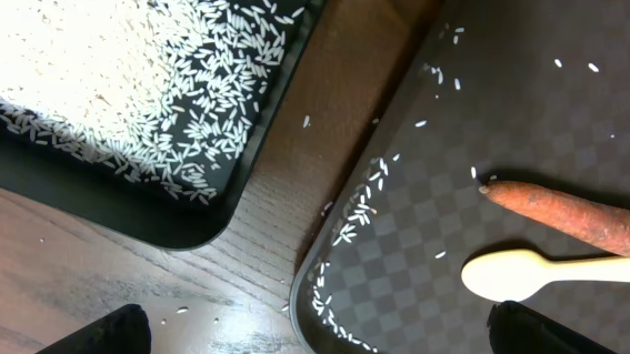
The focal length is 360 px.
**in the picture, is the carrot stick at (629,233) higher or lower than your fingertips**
higher

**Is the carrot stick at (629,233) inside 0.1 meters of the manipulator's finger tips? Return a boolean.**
false

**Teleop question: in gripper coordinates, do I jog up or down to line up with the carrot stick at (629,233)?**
down

